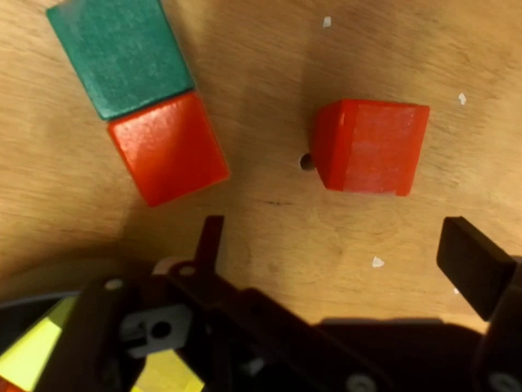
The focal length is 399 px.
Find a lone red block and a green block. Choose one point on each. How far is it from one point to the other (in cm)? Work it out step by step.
Lone red block: at (383, 146), depth ≈ 16.0 cm
Green block: at (124, 57), depth ≈ 14.1 cm
Difference in the image plane ≈ 10.1 cm
Depth difference = 16.0 − 14.1 = 1.9 cm
Distance = √(difference in the image plane² + depth difference²) = √(10.1² + 1.9²) = 10.3 cm
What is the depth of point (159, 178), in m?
0.159
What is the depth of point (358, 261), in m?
0.227
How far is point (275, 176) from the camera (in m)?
0.199
